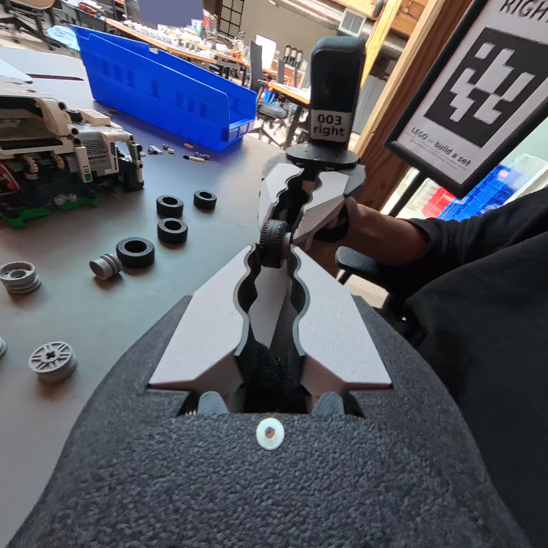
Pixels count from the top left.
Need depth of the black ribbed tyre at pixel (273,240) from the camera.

13.7 centimeters

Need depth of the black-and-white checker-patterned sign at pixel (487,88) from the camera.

44.1 centimeters

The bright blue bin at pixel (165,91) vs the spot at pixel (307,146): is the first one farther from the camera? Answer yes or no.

yes

